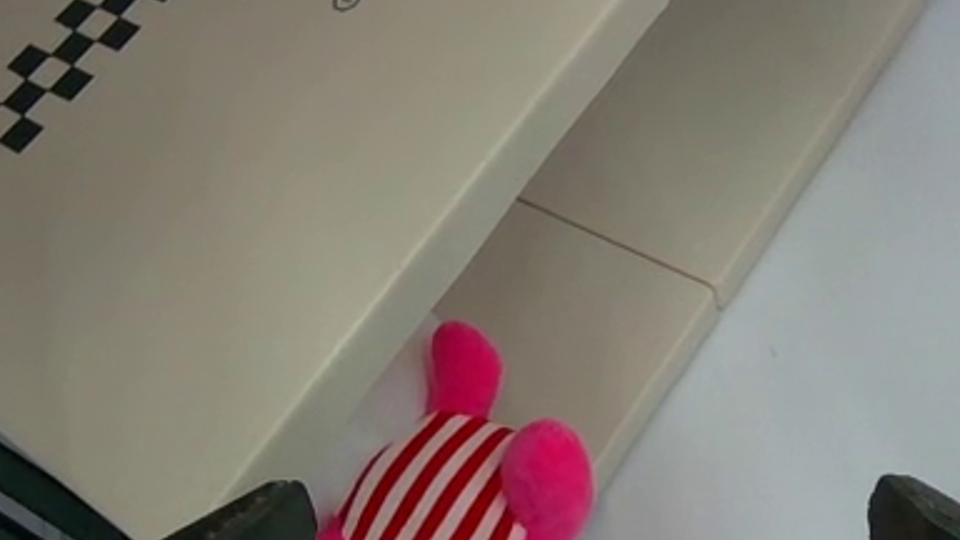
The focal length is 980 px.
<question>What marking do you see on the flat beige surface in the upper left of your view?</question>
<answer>It has a black checkered pattern of small diamond-like squares.</answer>
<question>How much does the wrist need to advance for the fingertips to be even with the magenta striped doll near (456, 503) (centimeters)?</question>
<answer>12.8 centimeters</answer>
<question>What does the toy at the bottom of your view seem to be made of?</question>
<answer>It seems to be made of soft, plush fabric.</answer>
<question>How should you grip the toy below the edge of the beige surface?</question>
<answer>Gently, around its body</answer>
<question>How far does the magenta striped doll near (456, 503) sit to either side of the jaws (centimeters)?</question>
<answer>Left 5.1 centimeters</answer>
